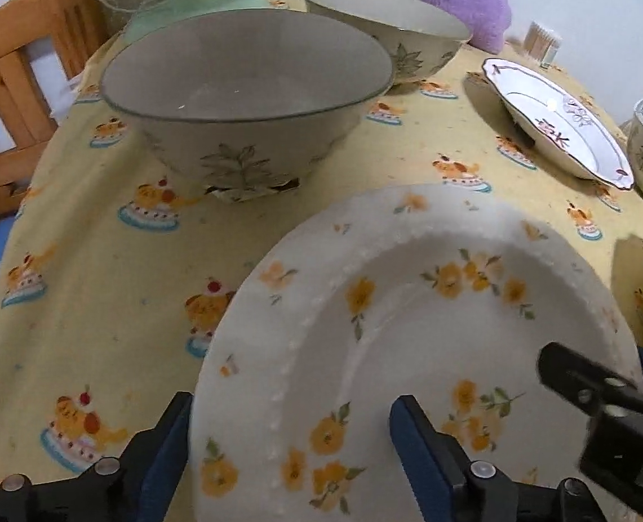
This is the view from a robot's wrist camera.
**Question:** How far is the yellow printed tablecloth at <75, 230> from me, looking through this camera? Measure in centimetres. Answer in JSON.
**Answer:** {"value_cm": 14.9}

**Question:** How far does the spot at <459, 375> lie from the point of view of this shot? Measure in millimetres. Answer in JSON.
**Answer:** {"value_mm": 130}

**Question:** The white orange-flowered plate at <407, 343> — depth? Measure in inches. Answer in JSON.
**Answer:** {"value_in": 5.2}

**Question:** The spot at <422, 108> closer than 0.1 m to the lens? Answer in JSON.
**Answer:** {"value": false}

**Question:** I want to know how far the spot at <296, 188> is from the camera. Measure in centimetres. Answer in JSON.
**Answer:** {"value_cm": 17.9}

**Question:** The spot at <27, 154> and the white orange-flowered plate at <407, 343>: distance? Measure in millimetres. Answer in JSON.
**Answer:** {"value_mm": 699}

